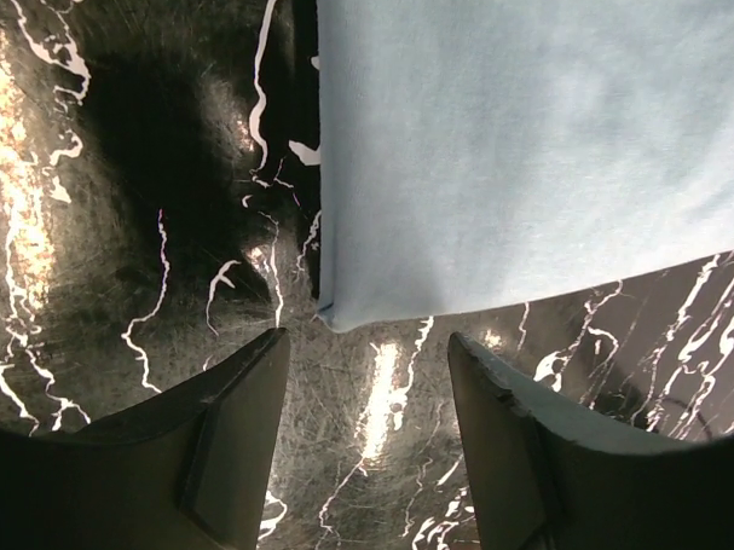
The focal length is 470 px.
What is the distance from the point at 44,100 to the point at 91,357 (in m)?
0.073

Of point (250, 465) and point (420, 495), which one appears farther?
point (420, 495)

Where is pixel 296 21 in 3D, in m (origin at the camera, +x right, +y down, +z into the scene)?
(-0.017, -0.063, 0.116)

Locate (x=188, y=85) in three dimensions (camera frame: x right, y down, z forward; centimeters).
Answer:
(-4.3, -4.6, 11.5)

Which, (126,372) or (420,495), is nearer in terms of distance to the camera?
(126,372)

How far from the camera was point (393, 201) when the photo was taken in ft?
0.445

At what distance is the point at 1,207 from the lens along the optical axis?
112 mm

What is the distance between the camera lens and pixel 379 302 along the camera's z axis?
153 mm

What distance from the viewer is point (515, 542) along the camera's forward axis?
8.3 centimetres

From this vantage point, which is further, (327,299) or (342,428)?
(342,428)

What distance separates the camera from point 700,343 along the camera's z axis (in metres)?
0.305

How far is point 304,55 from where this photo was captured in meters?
0.121

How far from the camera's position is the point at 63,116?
108 mm

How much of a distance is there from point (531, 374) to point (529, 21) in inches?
6.78

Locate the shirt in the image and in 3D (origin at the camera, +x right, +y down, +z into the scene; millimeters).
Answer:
(506,145), at (40, -37, 136)

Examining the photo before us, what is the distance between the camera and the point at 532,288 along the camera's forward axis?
6.60 inches

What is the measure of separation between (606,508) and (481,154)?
102 mm

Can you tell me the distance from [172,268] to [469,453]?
97 mm
